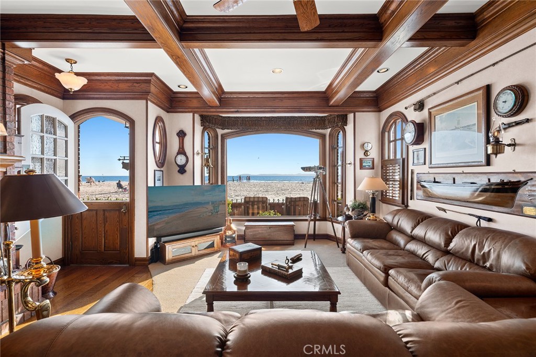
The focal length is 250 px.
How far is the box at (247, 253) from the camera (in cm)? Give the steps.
Opposite edges: (228, 252), (261, 252)
Physical span ≈ 38.7 cm
Span in pixels = 261 - 228 = 33 px
Depth = focal length × physical span / span in pixels = 250 × 38.7 / 33 = 293.2 cm
